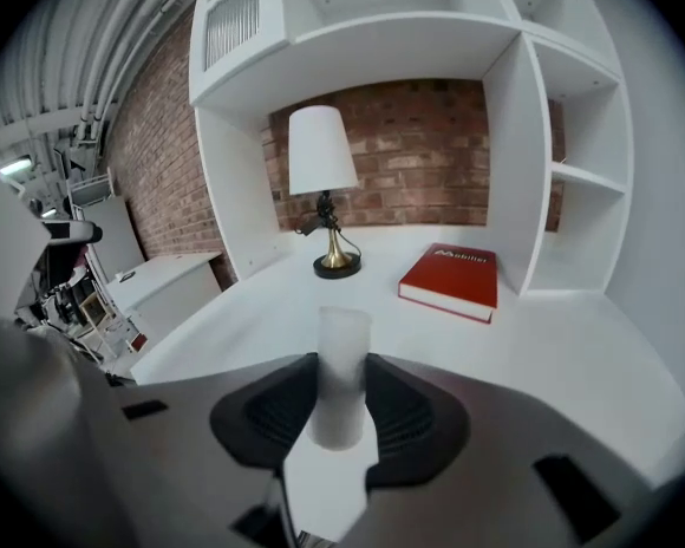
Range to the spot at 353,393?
Estimated at 106 mm.
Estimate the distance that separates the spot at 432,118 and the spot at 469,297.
I'd say 515 mm.
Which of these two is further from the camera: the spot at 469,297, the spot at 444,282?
Farther: the spot at 444,282
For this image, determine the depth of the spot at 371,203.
575 mm, roughly.
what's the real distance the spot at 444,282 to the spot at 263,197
Around 592 mm, point to point.
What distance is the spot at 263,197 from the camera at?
The camera is 554 mm from the spot at 263,197.
